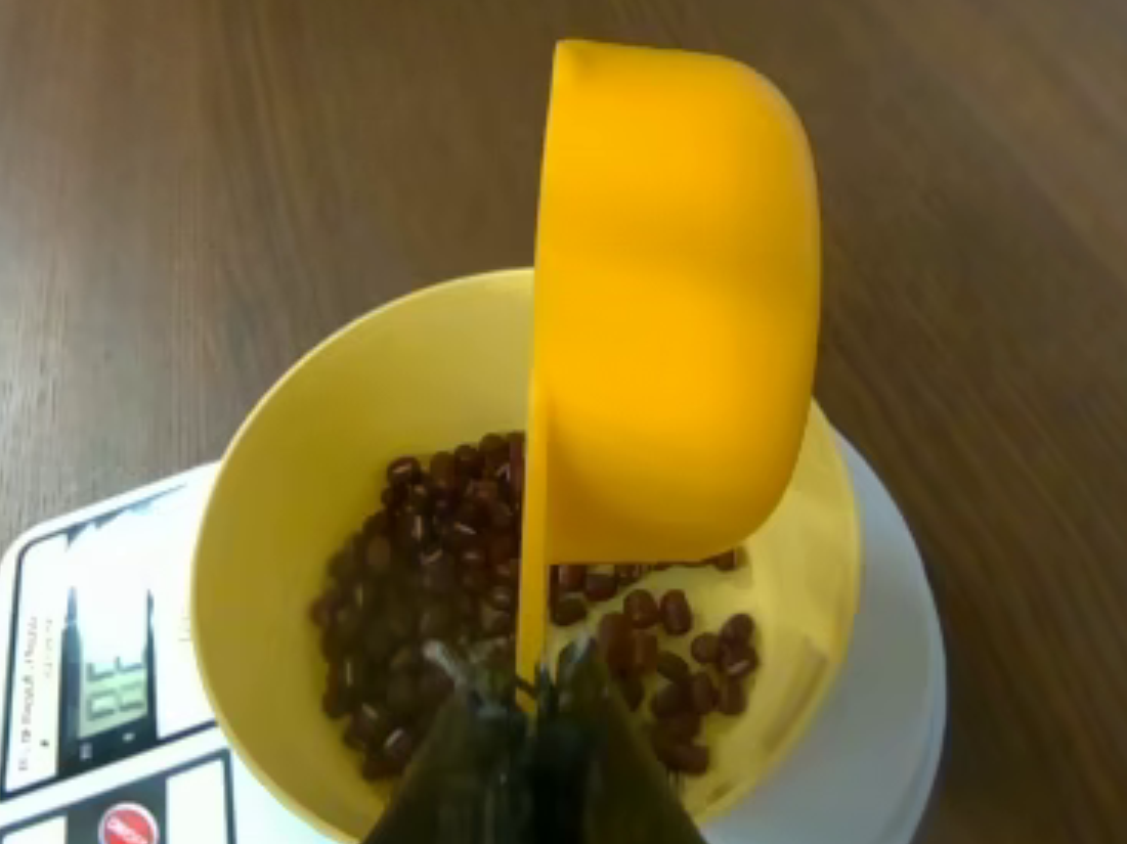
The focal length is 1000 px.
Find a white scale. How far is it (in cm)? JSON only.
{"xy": [124, 802], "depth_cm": 21.7}
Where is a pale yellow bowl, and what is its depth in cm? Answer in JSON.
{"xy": [413, 382], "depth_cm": 22.2}
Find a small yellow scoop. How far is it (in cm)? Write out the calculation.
Position in the image: (677, 188)
Edges: (537, 358), (813, 371)
Size in pixels = sqrt((813 - 537)^2 + (371 - 358)^2) = 276 px
Actual size: about 2.8 cm
Distance from the camera = focal length * actual size / size in pixels = 1000 * 2.8 / 276 = 10.1 cm
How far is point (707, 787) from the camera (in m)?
0.18
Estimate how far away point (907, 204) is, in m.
0.34
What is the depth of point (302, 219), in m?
0.36
